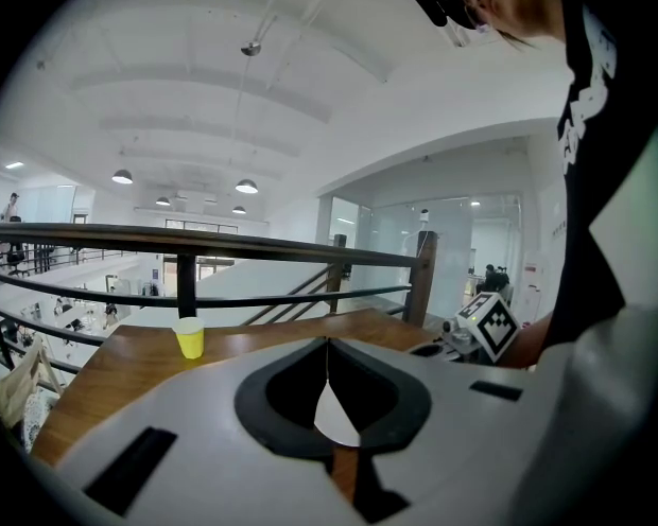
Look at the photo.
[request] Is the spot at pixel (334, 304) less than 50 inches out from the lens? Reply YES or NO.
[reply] NO
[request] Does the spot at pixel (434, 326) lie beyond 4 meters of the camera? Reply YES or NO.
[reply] NO
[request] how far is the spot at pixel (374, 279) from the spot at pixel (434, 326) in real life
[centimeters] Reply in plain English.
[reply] Measured in 3D, the distance from the spot at pixel (434, 326) to the spot at pixel (374, 279) is 185.9 centimeters.
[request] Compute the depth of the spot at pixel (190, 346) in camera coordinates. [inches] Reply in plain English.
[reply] From the lens, the spot at pixel (190, 346) is about 9.9 inches away.
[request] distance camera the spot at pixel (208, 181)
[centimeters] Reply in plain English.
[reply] The spot at pixel (208, 181) lies at roughly 402.8 centimeters from the camera.
